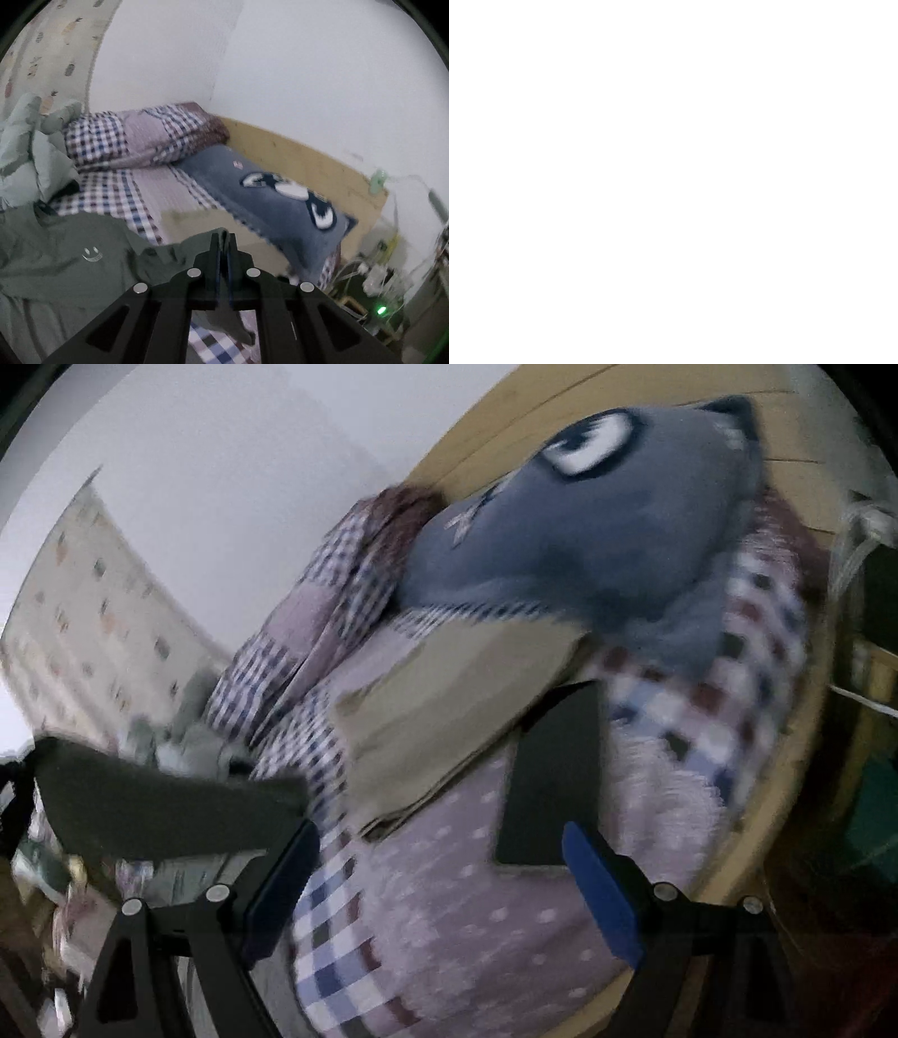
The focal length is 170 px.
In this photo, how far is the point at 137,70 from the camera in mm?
899

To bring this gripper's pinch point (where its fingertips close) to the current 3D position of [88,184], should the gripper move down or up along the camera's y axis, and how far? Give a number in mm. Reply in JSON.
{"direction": "up", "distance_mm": 73}

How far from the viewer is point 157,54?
2.992 ft

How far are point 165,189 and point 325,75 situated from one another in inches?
43.41

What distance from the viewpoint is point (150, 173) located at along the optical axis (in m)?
0.872

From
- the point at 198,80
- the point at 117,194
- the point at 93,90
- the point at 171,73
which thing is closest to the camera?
the point at 117,194

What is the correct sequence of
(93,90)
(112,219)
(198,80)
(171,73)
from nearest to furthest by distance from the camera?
(112,219) → (93,90) → (171,73) → (198,80)

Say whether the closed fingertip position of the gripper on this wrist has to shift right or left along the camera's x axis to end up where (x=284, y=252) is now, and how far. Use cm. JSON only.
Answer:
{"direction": "right", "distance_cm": 21.4}

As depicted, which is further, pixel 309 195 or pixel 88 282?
pixel 309 195

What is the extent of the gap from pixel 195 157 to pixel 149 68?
80.7cm

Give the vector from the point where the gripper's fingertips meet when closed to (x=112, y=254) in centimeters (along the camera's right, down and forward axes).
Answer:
(-27.8, 12.0, 23.2)

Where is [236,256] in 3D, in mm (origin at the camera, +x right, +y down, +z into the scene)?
(9, 35, 93)

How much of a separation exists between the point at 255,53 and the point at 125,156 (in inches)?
47.83

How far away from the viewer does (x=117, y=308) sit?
51 millimetres

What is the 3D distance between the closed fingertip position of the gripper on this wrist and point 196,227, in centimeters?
45.3

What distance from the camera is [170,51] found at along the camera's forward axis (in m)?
0.948

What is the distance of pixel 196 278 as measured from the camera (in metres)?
0.074

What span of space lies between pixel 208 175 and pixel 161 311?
0.888 meters

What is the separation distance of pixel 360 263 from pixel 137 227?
96.5 cm

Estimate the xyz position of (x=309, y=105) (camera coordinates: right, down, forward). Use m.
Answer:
(0.510, -0.516, 0.810)

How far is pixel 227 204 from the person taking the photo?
762mm

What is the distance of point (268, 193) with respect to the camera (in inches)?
26.58

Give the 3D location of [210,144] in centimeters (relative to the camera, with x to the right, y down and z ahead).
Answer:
(-7.2, -32.8, 110.5)

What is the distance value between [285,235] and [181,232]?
34.4 centimetres

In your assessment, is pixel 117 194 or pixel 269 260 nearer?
pixel 269 260

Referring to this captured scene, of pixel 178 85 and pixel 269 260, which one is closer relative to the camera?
pixel 269 260

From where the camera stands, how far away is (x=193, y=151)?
1.049 metres
